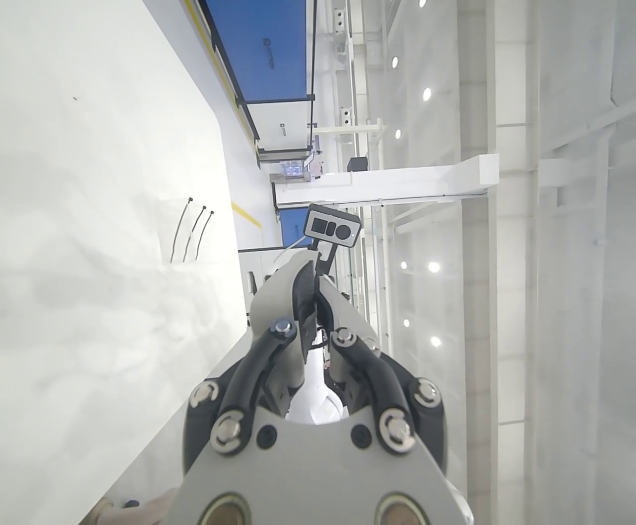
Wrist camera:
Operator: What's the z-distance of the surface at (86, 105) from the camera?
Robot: It's about 210 mm away.
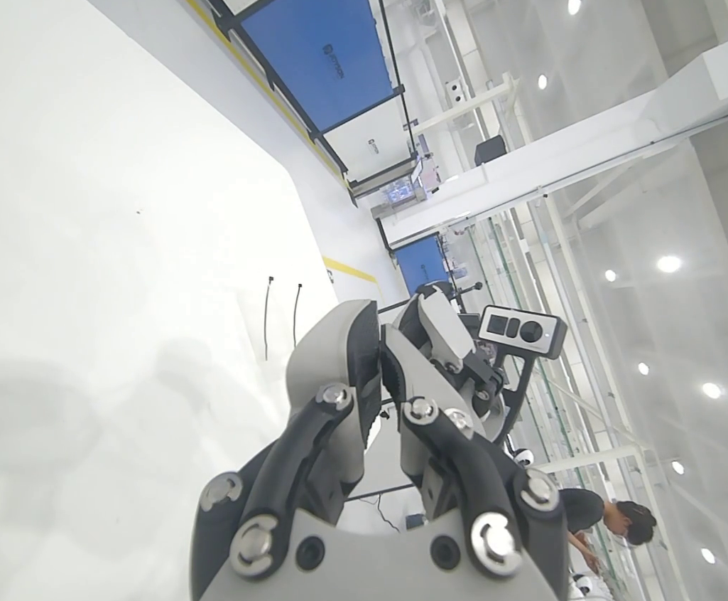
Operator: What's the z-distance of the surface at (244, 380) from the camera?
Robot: It's about 342 mm away.
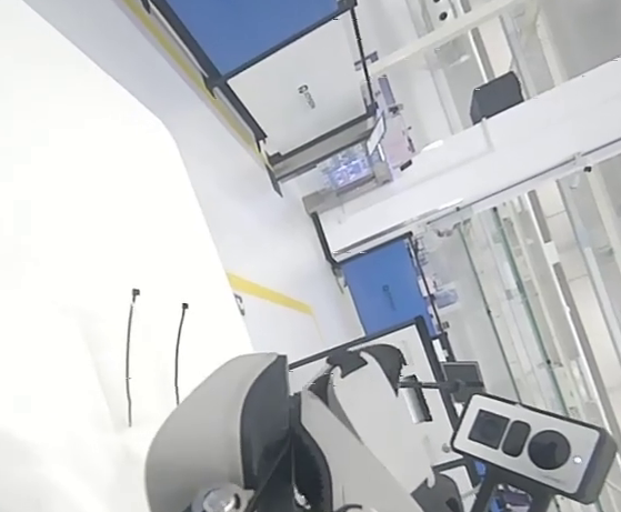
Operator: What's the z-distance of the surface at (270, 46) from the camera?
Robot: It's about 3088 mm away.
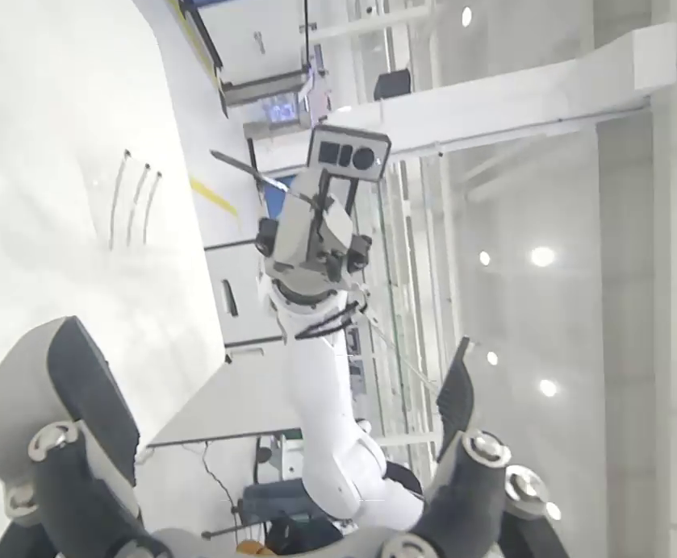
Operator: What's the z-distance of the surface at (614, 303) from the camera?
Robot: It's about 3219 mm away.
